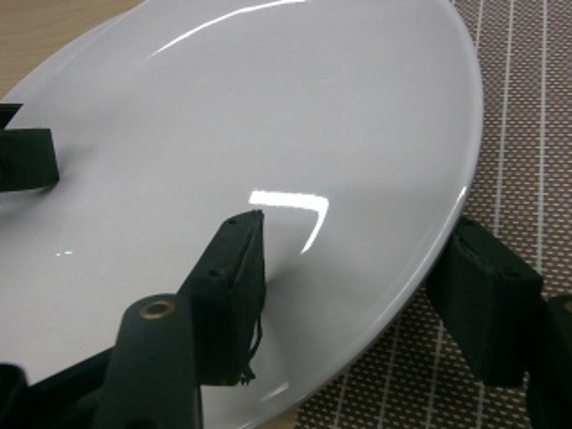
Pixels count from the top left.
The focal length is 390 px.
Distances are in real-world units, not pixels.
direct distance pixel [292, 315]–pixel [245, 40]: 12.4 cm
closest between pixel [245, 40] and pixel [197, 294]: pixel [197, 294]
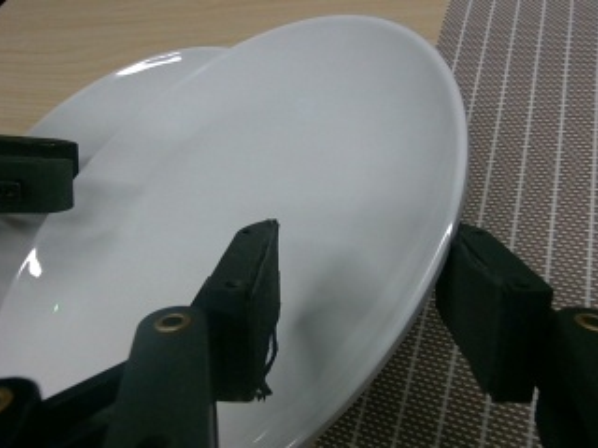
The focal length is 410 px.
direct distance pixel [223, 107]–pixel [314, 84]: 5.3 cm
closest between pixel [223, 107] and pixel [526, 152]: pixel [526, 152]
